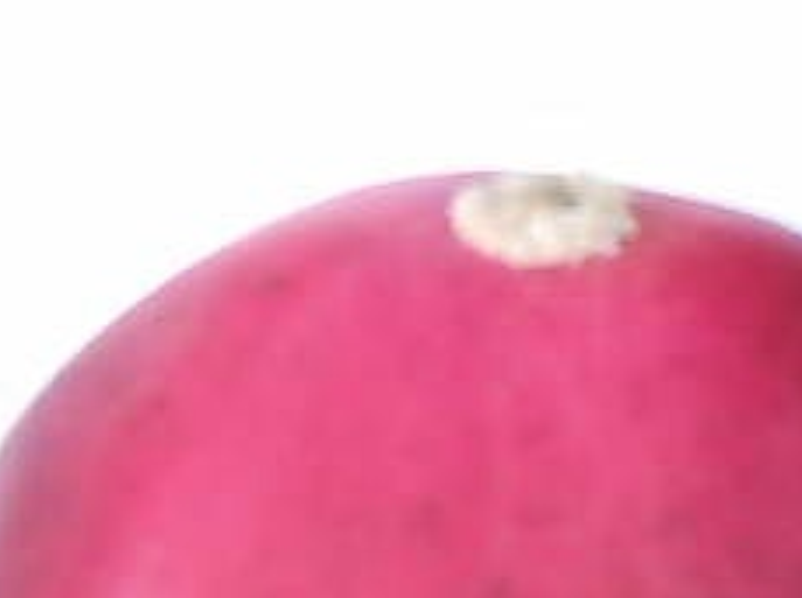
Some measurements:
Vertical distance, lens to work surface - 19.6 centimetres
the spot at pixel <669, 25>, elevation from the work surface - 0.0 centimetres
